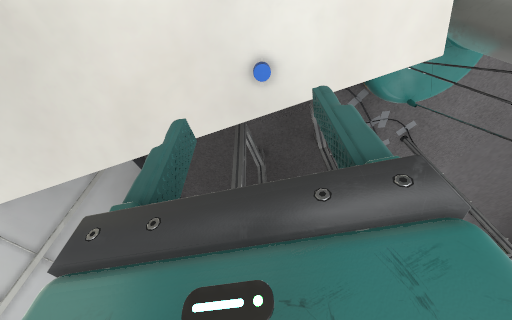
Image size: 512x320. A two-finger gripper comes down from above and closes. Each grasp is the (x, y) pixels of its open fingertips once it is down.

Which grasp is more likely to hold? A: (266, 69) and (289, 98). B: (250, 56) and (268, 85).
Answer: B

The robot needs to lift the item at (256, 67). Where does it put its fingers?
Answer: [[248, 72], [275, 67]]

